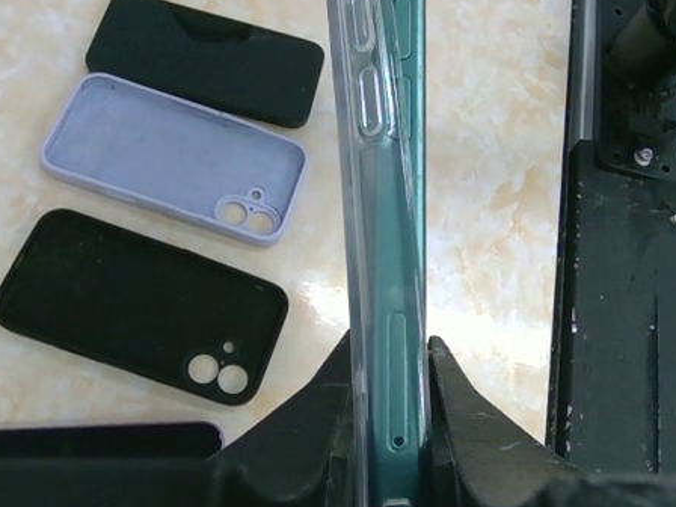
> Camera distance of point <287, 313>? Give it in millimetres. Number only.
395
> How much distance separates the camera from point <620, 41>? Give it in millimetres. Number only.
485
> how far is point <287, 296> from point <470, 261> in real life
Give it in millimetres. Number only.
125
